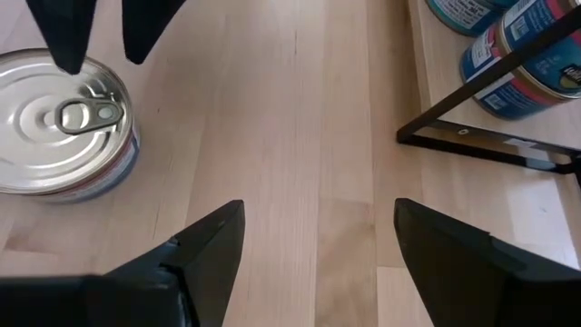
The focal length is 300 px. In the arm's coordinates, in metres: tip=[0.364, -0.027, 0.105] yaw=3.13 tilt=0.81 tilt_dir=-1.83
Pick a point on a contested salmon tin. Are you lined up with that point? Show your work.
Contested salmon tin: at (69, 153)
Going straight down, the gripper lands at: (264, 250)
Error right in the picture ≈ -0.114 m
Error up in the picture ≈ 0.040 m
Picture right, in the arm's axes = (cos(yaw), sin(yaw)) = (cos(3.13), sin(3.13)) = (-1.000, 0.012)
Picture up, in the arm's axes = (-sin(yaw), cos(yaw)) = (-0.012, -1.000)
Move = error right × picture right + error up × picture up = -0.114 × (-1.000, 0.012) + 0.040 × (-0.012, -1.000) = (0.114, -0.041) m
Target = tip + move = (0.364, -0.027) + (0.114, -0.041) = (0.478, -0.068) m
Length of the move = √(0.114² + (-0.041)²) = 0.121 m
Lined up (within 0.02 m)? 0.121 ≥ 0.02, so no
